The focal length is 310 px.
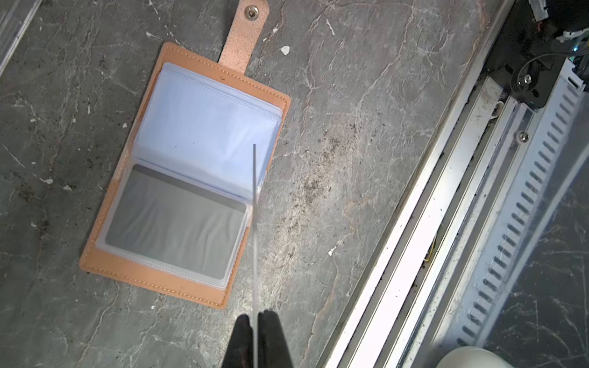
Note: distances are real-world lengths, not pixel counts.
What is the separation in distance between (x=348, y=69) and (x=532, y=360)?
30.4 cm

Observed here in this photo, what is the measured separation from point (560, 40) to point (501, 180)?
14.4cm

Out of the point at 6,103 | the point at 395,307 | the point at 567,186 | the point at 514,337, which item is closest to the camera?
the point at 6,103

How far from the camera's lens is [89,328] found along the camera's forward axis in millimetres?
209

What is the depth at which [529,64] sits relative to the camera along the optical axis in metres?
0.314

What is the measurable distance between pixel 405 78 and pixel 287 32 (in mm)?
115

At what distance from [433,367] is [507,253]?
12.0cm

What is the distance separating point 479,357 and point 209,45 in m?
0.314

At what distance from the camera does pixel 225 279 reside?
0.231m

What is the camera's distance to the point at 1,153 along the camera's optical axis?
18.6 cm

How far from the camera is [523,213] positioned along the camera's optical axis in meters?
0.330

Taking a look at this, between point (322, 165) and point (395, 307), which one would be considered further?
point (395, 307)

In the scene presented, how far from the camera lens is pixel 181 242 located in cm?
21.9

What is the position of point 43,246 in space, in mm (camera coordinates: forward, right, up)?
(197, -170, -39)

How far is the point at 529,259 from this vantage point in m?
0.332

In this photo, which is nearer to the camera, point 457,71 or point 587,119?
point 457,71

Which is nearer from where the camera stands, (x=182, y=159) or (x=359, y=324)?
(x=182, y=159)

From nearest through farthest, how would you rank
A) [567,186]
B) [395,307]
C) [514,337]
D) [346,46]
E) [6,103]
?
1. [6,103]
2. [346,46]
3. [395,307]
4. [514,337]
5. [567,186]

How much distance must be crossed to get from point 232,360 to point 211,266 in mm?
159

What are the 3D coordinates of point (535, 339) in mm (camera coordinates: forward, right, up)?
(335, 220, -133)

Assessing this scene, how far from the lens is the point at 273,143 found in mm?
239

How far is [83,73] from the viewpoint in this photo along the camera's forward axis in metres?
0.201

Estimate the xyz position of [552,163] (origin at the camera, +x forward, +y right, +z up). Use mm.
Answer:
(342, 251, 21)
